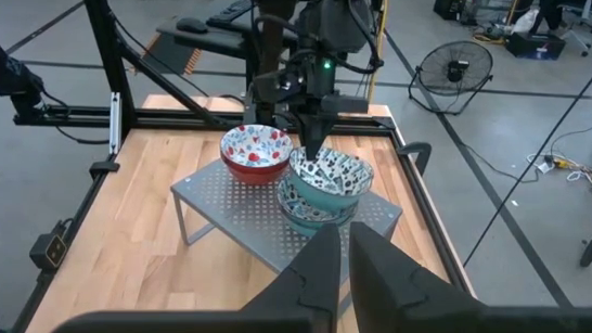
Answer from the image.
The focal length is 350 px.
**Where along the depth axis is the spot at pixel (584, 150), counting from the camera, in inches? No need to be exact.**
The depth is 100 inches.

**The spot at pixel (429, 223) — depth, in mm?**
It's 764 millimetres away.

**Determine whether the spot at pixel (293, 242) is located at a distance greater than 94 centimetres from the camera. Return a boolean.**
False

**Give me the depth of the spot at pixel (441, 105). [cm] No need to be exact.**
About 290 centimetres from the camera.

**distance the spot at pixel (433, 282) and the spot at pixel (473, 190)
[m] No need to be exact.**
Somewhere around 2.33 metres.

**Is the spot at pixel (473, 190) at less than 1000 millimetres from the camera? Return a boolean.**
False

